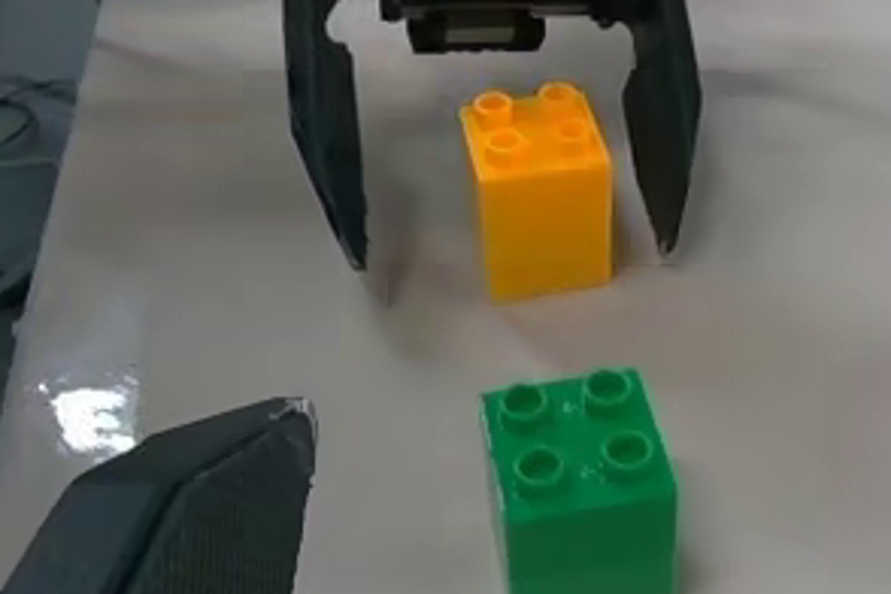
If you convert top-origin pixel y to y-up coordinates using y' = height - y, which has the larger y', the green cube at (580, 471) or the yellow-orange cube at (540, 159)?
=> the yellow-orange cube
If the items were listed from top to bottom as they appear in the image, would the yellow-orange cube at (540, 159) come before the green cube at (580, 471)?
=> yes
